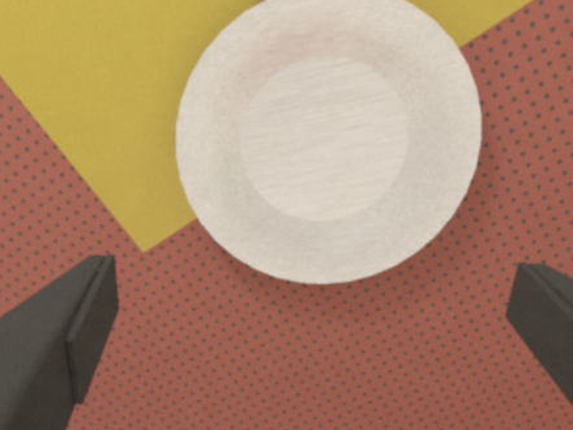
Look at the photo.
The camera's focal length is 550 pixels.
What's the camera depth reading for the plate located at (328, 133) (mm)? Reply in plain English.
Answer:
The plate located at (328, 133) has a depth from the camera of 426 millimetres.
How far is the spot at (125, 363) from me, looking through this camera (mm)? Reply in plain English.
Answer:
In this image, the depth of the spot at (125, 363) is roughly 496 millimetres.
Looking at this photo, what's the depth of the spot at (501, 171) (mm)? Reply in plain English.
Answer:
Along the camera's viewing axis, the spot at (501, 171) is 448 millimetres out.
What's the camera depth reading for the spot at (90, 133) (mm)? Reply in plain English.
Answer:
The spot at (90, 133) sits 421 millimetres from the camera.
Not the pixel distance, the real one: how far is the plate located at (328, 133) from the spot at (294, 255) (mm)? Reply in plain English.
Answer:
Going straight from the plate located at (328, 133) to the spot at (294, 255) covers 100 millimetres.
